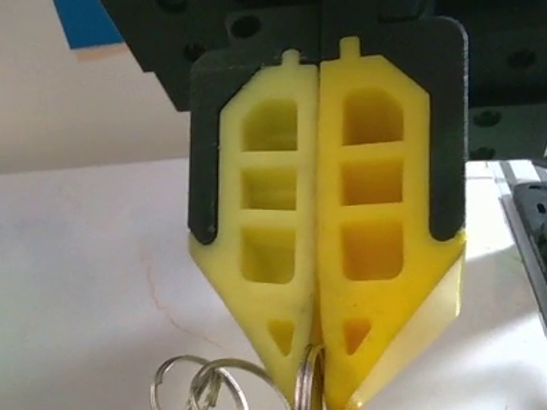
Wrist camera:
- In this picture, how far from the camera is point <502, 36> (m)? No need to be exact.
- about 0.12 m
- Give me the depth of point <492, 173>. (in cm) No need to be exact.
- about 52 cm
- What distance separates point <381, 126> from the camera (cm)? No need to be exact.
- about 10 cm
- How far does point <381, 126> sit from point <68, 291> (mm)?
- about 436 mm
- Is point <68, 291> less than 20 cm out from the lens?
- no
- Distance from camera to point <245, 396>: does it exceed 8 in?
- yes
